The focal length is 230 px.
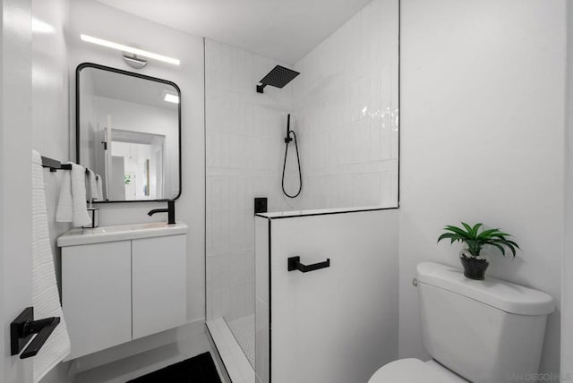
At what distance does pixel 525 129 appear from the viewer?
0.91 m

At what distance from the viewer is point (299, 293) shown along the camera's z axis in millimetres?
973

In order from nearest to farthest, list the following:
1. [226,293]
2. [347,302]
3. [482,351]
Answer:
[482,351]
[347,302]
[226,293]

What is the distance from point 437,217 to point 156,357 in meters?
2.00

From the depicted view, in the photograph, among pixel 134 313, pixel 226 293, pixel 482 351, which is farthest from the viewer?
pixel 226 293

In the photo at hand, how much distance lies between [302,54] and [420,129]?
133 cm

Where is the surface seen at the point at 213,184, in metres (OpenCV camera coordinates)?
(-0.59, -0.05, 1.89)

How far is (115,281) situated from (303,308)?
1.06 meters

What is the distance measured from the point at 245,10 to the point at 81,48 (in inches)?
42.5

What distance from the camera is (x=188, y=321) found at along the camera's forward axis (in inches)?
69.6

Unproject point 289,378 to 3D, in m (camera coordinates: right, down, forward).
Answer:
(0.01, 0.77, 0.95)

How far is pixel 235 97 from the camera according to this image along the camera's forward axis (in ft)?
6.49

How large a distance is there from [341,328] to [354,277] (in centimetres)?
24

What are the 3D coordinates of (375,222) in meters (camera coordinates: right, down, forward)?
(0.47, 0.16, 1.24)

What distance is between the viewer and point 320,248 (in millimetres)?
1016

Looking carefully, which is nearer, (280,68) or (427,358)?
(427,358)

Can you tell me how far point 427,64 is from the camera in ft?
3.99

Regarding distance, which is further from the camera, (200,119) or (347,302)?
(200,119)

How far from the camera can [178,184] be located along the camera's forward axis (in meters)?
1.75

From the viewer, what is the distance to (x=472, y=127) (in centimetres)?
106

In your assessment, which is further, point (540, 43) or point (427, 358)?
point (427, 358)

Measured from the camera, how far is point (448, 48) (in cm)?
114

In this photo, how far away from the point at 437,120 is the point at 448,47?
1.13 feet
